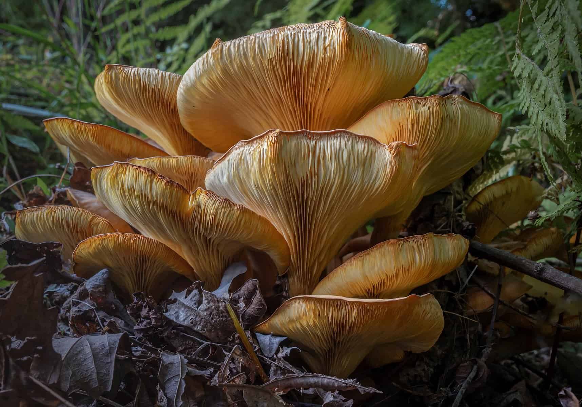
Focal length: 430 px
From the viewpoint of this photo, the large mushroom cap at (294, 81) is 20.3 cm away.
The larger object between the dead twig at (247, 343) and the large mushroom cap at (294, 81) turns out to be the large mushroom cap.
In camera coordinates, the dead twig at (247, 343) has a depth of 18.1 cm.
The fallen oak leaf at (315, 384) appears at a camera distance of 17.4 cm.
